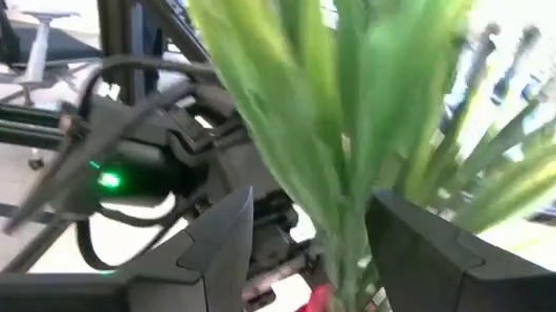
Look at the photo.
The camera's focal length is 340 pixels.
Prompt: how far till the fingertips are even with the red vase
Response: Around 0.014 m

